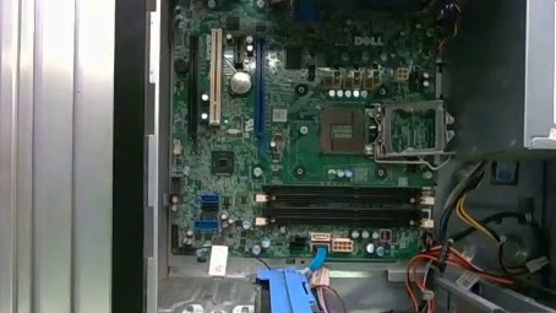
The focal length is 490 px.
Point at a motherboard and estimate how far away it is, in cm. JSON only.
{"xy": [308, 124], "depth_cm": 44.8}
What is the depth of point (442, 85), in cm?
44.7
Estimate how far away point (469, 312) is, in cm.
36.7
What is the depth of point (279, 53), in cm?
44.6
